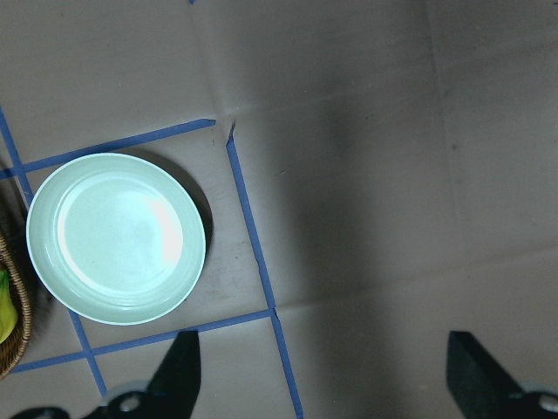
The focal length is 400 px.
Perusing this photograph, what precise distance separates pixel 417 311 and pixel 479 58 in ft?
0.980

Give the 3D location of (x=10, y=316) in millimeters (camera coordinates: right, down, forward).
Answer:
(-305, 119, 454)

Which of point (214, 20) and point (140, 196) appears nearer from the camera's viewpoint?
point (214, 20)

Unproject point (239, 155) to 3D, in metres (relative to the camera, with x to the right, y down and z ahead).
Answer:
(-0.048, -0.062, 0.456)

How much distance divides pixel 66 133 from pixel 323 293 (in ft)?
1.139

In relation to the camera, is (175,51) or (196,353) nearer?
(196,353)

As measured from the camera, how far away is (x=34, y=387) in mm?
511

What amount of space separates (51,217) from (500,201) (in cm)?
51.5

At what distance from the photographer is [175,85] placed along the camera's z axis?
0.440 meters

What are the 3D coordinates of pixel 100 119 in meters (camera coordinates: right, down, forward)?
(-0.200, -0.101, 0.446)

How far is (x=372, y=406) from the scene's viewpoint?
523mm

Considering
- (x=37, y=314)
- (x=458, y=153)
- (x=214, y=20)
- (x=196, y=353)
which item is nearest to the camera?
(x=196, y=353)

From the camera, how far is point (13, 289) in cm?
46.0

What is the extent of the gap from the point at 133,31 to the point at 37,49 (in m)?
0.105

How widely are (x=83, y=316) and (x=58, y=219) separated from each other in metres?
0.123

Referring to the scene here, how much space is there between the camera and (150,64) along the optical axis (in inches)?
17.15

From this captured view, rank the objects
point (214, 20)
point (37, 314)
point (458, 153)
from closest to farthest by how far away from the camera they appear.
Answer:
point (214, 20) < point (458, 153) < point (37, 314)

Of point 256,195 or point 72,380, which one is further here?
point 72,380

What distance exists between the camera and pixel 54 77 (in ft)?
1.433

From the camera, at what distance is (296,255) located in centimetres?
48.0

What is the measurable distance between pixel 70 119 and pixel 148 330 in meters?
0.263

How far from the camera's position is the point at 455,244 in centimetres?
48.0

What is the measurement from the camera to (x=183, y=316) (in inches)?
19.47
